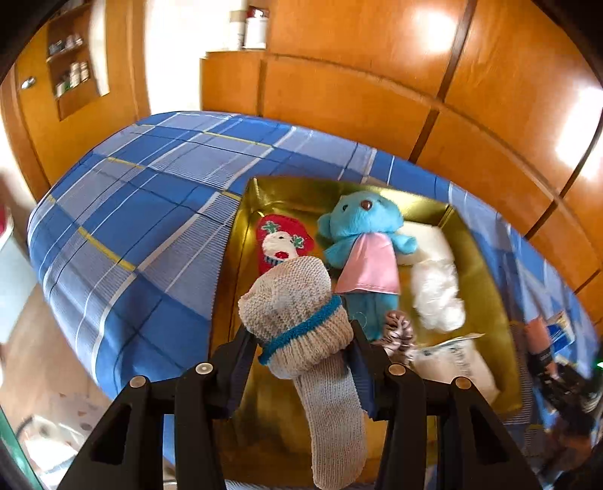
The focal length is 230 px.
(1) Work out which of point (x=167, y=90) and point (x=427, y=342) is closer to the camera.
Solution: point (x=427, y=342)
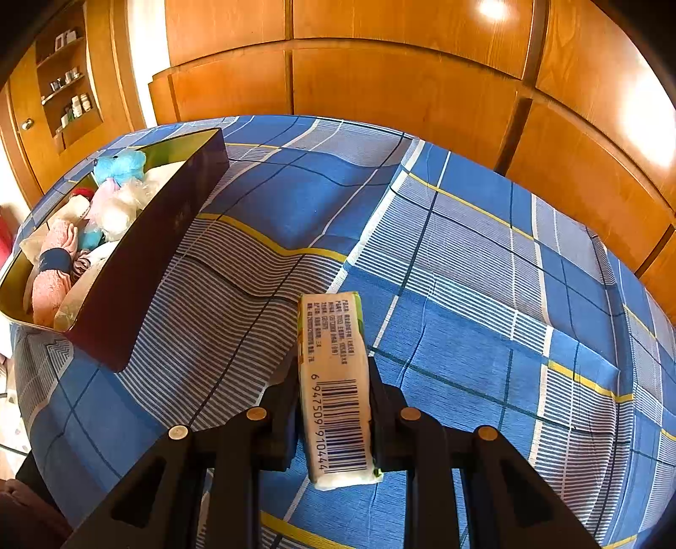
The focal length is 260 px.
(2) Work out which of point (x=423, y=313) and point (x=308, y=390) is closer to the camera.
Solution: point (x=308, y=390)
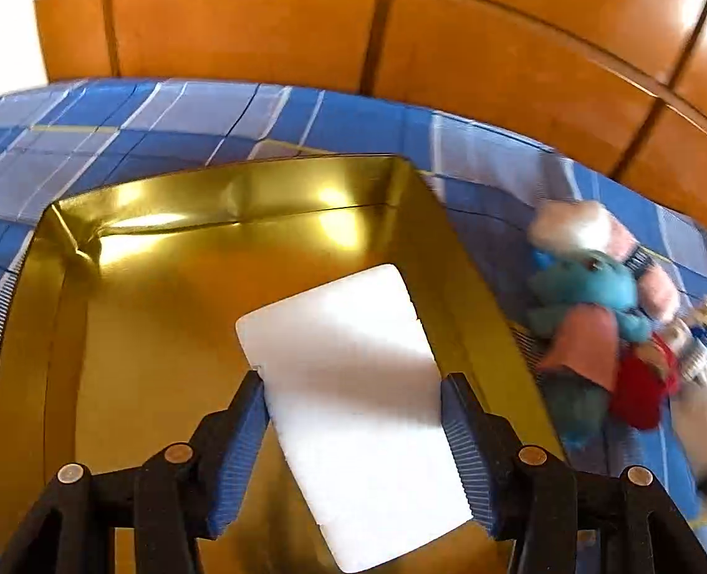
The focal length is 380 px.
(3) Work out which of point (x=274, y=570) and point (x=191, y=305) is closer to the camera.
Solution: point (x=274, y=570)
